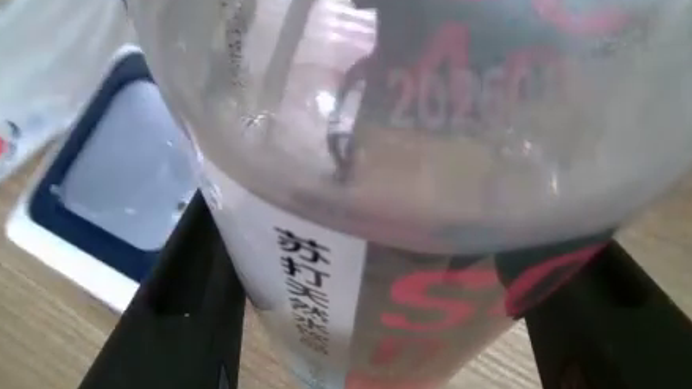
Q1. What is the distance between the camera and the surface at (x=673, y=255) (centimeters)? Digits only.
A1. 24.7

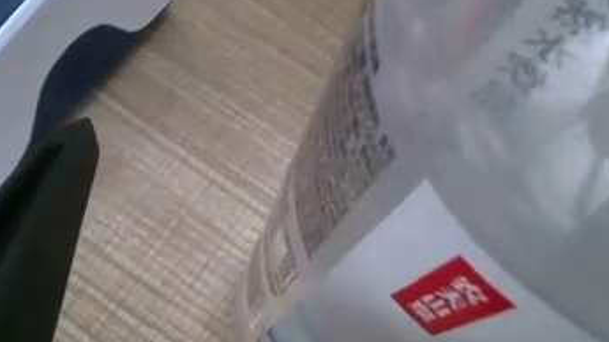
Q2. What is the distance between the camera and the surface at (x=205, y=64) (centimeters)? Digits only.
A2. 21.5

